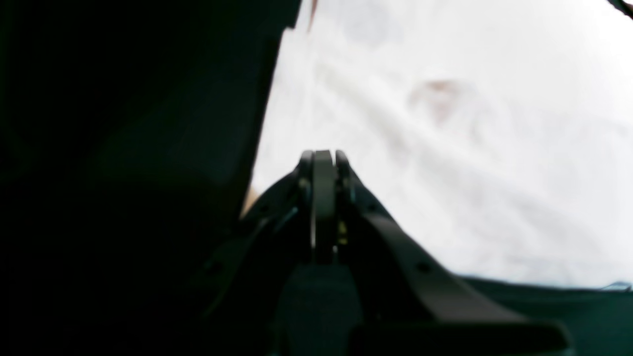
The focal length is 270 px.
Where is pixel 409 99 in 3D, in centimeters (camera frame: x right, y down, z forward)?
(6.7, -6.2, 20.5)

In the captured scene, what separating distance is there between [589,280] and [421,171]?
0.437ft

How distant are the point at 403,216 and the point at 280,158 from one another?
8.9 centimetres

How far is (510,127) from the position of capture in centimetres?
20.9

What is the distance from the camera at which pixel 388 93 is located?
20.5 cm

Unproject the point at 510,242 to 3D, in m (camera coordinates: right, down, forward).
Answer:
(0.126, 0.041, 0.178)

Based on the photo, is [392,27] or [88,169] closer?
[88,169]

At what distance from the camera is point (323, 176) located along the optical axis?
0.104 meters

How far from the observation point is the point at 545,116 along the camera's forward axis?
0.713 ft

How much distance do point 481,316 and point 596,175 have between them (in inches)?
9.43

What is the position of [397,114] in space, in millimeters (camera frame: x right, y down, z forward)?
(56, -49, 199)

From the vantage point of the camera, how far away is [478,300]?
55 mm

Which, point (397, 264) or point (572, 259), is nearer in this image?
point (397, 264)

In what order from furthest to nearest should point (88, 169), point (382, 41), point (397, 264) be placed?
point (382, 41) → point (88, 169) → point (397, 264)

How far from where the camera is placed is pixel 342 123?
0.628 ft

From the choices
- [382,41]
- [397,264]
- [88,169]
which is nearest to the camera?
[397,264]

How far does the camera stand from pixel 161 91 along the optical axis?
183mm

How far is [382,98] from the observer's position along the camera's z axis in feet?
0.665

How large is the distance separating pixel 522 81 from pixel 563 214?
115 mm

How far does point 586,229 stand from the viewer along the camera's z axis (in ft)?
0.618

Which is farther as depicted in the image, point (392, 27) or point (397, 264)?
point (392, 27)

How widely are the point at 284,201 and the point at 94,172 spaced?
0.142m

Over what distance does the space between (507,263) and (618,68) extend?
24.7cm
